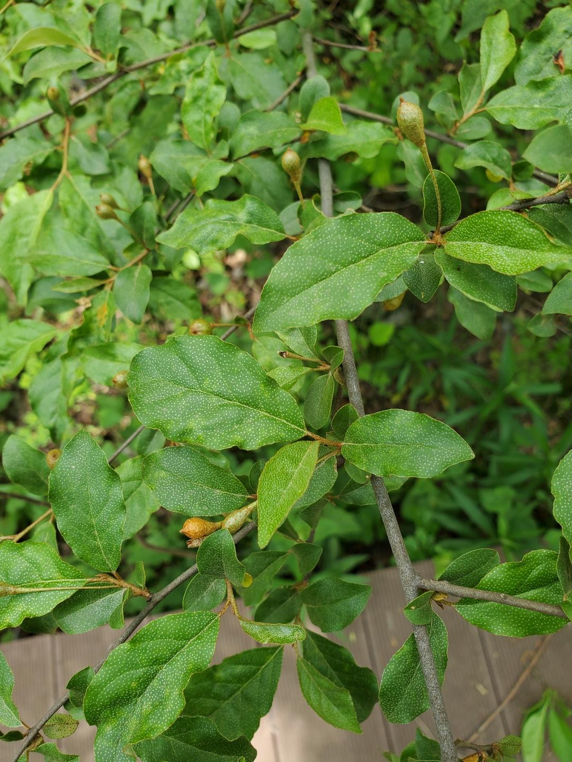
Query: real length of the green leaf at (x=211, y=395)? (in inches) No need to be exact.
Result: Roughly 2 in at its longest.
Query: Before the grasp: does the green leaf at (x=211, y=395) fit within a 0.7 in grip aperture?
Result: Nope
